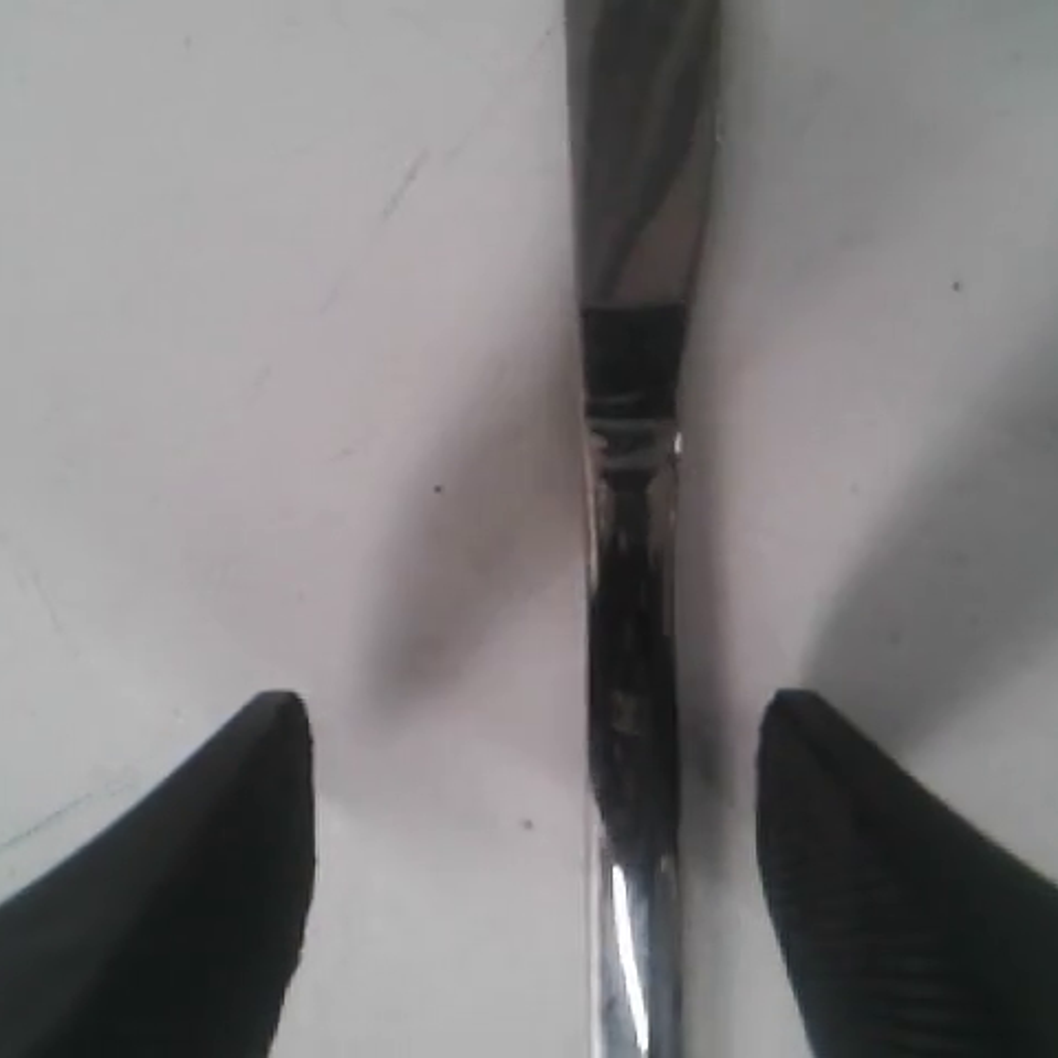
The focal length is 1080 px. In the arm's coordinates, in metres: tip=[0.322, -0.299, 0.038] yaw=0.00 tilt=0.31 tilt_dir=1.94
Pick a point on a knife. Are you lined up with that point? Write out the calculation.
Knife: pixel (640, 54)
Where the gripper would land: (545, 736)
Offset right in the picture ≈ 0.010 m
Offset up in the picture ≈ 0.079 m
Picture right, in the arm's axes = (cos(yaw), sin(yaw)) = (cos(0.00), sin(0.00)) = (1.000, 0.000)
Picture up, in the arm's axes = (-sin(yaw), cos(yaw)) = (0.000, 1.000)
Move = offset right × picture right + offset up × picture up = 0.010 × (1.000, 0.000) + 0.079 × (0.000, 1.000) = (0.010, 0.079) m
Goal = tip + move = (0.322, -0.299) + (0.010, 0.079) = (0.332, -0.220) m
Length of the move = √(0.010² + 0.079²) = 0.080 m
Lined up (within 0.02 m)? 0.080 ≥ 0.02, so no
